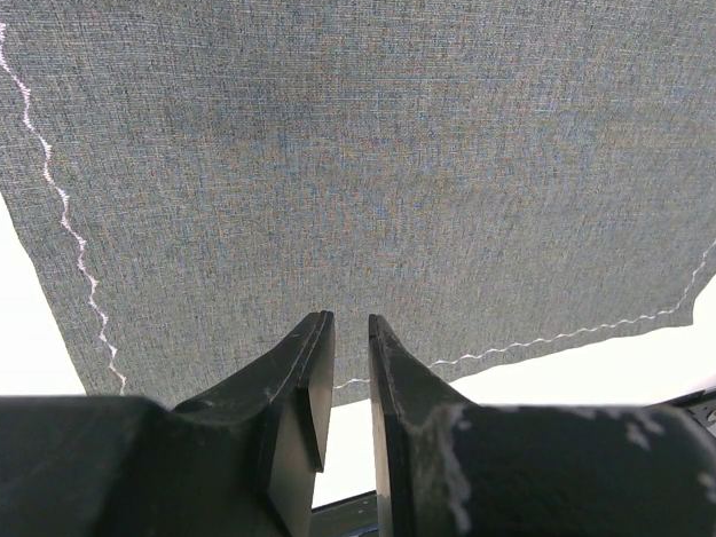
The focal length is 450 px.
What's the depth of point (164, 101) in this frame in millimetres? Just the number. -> 189
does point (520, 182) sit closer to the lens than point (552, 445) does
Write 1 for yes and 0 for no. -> 0
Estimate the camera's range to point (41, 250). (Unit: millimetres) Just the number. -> 208
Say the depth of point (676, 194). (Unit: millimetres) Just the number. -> 315
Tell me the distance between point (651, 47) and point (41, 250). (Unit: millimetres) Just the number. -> 332
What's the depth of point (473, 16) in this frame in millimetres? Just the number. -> 207
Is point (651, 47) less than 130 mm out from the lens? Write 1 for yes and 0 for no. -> 0
